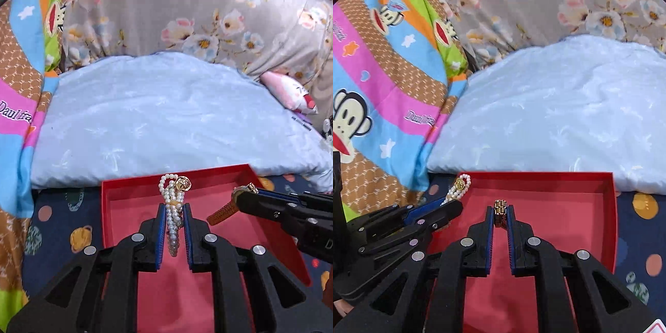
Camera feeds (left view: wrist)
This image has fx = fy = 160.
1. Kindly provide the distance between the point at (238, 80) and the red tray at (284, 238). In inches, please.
34.9 in.
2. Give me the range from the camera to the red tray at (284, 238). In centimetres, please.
16.9 cm.
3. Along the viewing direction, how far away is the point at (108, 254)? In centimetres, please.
7.1 cm.
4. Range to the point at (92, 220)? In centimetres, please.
20.3 cm.
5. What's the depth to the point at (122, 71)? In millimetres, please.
572 mm.
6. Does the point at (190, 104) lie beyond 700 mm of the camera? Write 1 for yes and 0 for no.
0
